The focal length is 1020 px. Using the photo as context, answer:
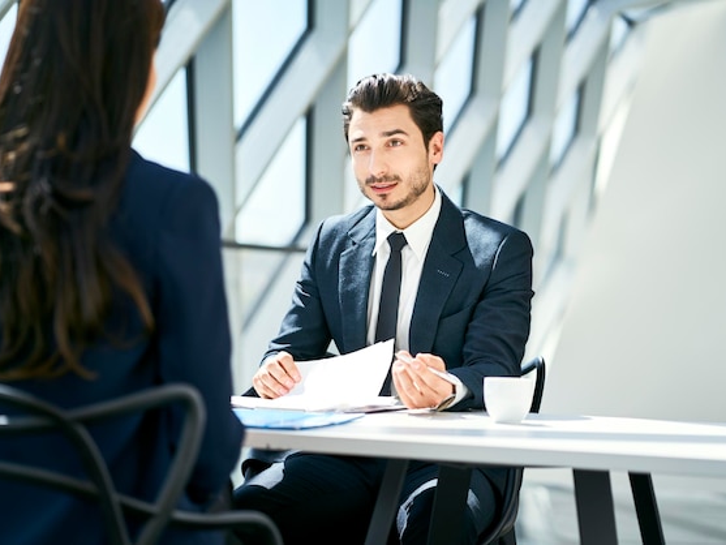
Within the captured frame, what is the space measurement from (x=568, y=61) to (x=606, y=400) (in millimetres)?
2941

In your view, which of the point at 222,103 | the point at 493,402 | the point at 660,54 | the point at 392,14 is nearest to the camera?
the point at 493,402

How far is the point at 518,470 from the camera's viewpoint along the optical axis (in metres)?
2.10

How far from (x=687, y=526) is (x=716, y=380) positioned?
125 inches

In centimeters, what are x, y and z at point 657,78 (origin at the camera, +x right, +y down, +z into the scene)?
(250, -164, 862)

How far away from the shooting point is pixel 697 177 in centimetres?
796

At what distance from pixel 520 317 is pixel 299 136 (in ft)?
13.8

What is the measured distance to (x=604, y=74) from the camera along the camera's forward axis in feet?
30.3

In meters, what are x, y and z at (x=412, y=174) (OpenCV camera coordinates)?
(0.12, -0.25, 2.56)

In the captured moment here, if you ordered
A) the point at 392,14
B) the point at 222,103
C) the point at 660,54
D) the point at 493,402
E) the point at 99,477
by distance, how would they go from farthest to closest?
the point at 660,54, the point at 392,14, the point at 222,103, the point at 493,402, the point at 99,477

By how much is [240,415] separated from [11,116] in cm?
73

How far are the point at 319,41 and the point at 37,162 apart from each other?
5092mm

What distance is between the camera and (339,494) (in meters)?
2.14

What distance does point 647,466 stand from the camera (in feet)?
4.45

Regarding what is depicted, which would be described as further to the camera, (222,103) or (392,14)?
(392,14)

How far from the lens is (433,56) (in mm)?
6909

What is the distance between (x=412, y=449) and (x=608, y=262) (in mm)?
7421

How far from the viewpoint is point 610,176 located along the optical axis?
8.88 meters

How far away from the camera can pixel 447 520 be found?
185cm

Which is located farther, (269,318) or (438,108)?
(269,318)

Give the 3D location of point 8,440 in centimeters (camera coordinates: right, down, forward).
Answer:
(-41, 19, 116)

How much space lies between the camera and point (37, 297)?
1.13 meters

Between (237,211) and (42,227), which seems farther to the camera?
(237,211)
